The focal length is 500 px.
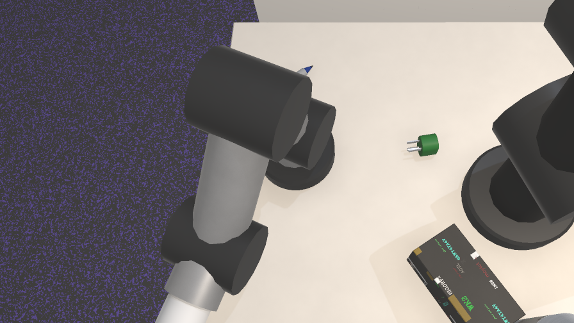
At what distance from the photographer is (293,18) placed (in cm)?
110.4

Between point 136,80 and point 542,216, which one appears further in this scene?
point 136,80

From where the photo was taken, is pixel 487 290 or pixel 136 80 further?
pixel 136 80

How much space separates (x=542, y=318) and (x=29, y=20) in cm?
193.9

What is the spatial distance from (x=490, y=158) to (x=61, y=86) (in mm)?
1523

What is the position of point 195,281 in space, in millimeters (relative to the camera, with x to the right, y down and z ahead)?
(-102, 133, 553)

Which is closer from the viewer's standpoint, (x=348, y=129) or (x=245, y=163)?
(x=245, y=163)

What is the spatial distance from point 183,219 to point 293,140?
0.527 feet

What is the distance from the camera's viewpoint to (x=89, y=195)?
1.584 meters

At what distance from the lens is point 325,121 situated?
617mm

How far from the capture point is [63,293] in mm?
1482

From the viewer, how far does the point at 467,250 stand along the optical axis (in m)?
0.608

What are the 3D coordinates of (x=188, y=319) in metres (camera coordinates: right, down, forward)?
(-0.110, 0.175, 0.553)

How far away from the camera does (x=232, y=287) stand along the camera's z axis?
1.823 ft

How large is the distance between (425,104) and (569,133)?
0.345 m

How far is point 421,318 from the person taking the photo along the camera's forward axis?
654 millimetres

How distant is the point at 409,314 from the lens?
657mm
